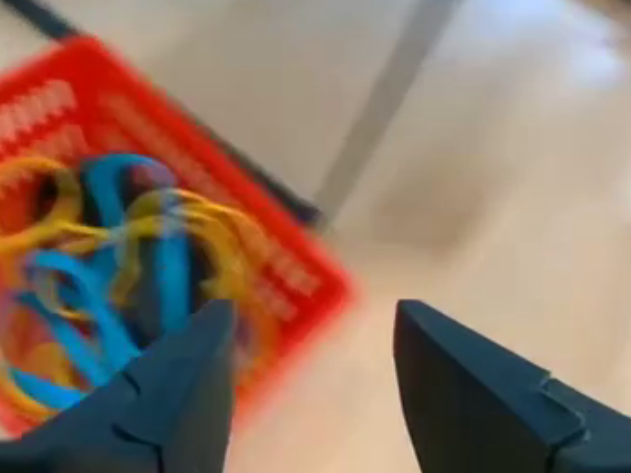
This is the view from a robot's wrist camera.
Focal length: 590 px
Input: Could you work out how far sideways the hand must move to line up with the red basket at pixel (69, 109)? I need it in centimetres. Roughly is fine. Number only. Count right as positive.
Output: -9
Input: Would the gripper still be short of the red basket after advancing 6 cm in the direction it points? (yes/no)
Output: yes
